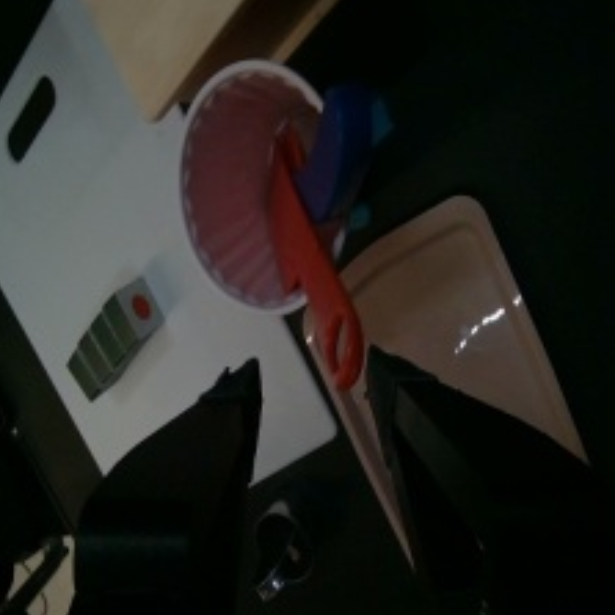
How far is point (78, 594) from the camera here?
68mm

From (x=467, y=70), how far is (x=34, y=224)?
384 millimetres

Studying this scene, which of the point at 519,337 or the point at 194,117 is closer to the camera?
the point at 194,117

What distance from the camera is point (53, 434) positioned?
46.1 centimetres

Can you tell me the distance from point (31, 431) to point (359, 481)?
1.229 feet

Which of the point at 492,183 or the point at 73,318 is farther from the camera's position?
the point at 73,318

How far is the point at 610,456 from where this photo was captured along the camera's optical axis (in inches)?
11.72

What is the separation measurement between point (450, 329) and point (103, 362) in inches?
11.30

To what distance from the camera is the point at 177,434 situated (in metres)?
0.09

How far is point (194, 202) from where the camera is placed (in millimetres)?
247

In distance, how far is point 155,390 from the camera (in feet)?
1.32

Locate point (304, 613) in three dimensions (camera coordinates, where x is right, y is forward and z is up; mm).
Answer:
(-3, 411, -223)

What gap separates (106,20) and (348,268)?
0.626 feet

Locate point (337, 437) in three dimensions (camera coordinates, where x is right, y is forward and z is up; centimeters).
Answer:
(2.5, 35.6, -8.1)

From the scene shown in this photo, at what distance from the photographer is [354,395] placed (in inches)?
13.80

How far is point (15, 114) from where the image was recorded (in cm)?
37.7

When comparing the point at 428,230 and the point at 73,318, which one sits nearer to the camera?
the point at 428,230
